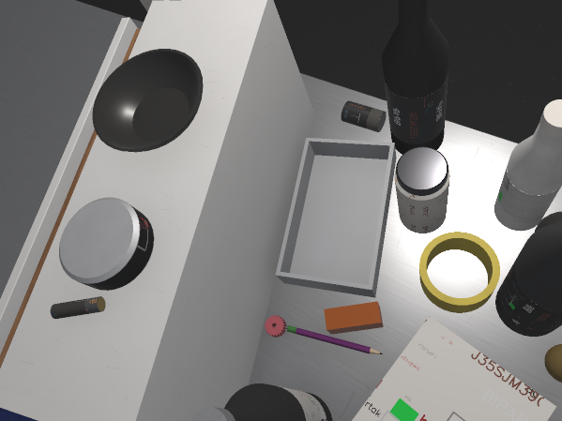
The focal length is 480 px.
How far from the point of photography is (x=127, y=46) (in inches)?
25.10

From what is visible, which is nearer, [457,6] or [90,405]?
[90,405]

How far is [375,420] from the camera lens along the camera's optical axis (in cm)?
57.9

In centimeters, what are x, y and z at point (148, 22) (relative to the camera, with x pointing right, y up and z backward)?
(-16.3, 23.1, -59.3)

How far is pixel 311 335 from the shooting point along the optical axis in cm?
64.3

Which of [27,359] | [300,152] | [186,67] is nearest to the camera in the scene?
[27,359]

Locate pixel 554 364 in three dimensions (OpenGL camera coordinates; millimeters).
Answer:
(302, -170, -532)

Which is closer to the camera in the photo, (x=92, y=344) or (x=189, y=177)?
(x=92, y=344)

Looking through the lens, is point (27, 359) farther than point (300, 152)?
No

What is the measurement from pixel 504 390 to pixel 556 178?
0.816 ft

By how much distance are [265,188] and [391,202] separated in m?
0.19

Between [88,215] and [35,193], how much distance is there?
1.653 ft

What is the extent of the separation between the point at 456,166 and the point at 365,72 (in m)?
1.22

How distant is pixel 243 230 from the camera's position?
569 millimetres

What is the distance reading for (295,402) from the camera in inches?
18.16

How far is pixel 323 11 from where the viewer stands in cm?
198.8

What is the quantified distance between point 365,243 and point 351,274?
0.05 metres

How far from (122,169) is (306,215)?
0.29m

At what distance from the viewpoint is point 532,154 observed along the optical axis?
1.604 feet

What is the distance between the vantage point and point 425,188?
1.769ft

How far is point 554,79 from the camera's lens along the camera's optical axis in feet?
5.26

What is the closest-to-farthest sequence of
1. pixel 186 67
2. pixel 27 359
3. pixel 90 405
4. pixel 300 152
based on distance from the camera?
pixel 90 405 → pixel 27 359 → pixel 186 67 → pixel 300 152

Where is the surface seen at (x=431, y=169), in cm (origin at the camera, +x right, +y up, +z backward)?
(17.0, 4.7, -54.6)
